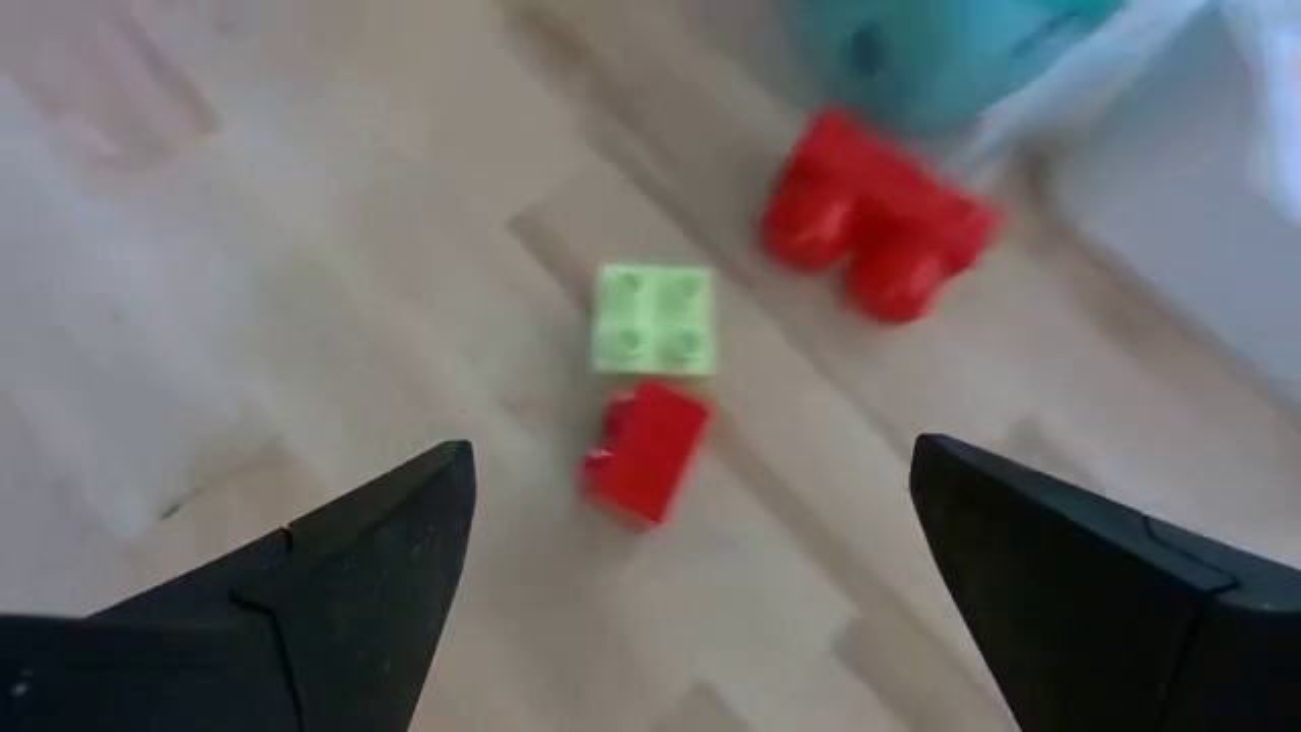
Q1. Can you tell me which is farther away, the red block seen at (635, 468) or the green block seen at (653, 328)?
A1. Looks like the green block.

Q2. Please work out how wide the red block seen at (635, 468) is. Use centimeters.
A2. 2.1 centimeters or so.

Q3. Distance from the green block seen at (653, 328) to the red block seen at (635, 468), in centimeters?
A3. 4.2 centimeters or so.

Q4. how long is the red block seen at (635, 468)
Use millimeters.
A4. About 31 millimeters.

